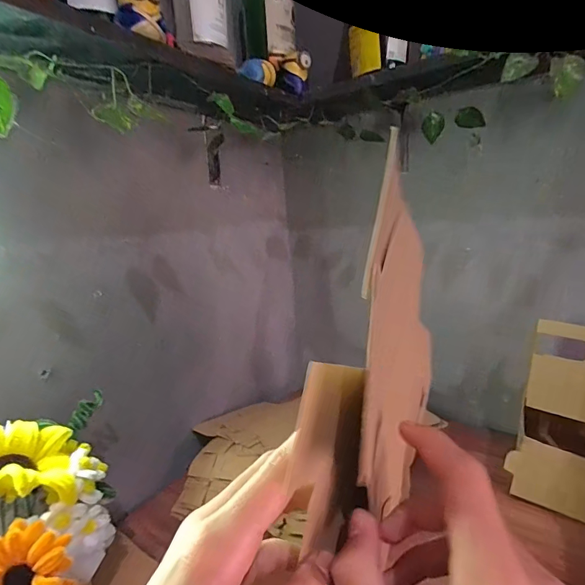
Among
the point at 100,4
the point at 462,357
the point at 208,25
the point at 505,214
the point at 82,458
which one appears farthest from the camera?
the point at 462,357

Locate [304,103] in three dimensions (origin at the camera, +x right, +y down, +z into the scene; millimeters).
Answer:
(19, -285, 631)

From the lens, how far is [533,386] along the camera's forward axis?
570mm

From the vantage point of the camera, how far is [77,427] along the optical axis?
1.404 ft

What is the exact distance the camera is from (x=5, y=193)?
0.39 m

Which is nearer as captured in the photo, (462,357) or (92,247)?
(92,247)

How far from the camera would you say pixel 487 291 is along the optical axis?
0.68 metres

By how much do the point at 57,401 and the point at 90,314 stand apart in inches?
4.47

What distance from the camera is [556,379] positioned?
546 mm

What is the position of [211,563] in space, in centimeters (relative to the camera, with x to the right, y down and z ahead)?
(-2.9, 9.8, 13.6)

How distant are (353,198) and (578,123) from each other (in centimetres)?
36.3

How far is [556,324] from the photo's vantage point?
1.776 feet

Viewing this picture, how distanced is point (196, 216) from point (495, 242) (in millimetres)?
500

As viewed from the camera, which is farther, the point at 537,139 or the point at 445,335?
the point at 445,335

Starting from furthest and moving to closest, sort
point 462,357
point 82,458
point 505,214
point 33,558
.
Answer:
point 462,357 → point 505,214 → point 82,458 → point 33,558

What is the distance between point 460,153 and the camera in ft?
2.17

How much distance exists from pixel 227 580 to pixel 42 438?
295mm

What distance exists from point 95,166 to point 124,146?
0.180ft

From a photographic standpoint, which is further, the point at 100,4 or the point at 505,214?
the point at 505,214

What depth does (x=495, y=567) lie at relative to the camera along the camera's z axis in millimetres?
122

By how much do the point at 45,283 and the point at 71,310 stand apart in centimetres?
4.7

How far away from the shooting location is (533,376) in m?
0.57

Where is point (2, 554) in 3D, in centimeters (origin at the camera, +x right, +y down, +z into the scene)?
(-21.2, 19.2, 27.6)
